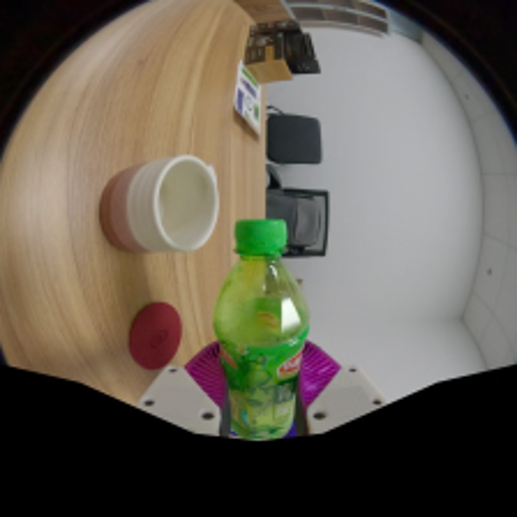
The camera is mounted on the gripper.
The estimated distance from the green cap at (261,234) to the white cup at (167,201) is 13.9 centimeters.
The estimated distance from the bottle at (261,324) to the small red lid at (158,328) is 17.7 centimeters.
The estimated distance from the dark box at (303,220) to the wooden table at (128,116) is 100.6 centimeters.
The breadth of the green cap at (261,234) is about 1.7 centimeters.
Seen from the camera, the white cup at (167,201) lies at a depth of 18.6 centimeters.
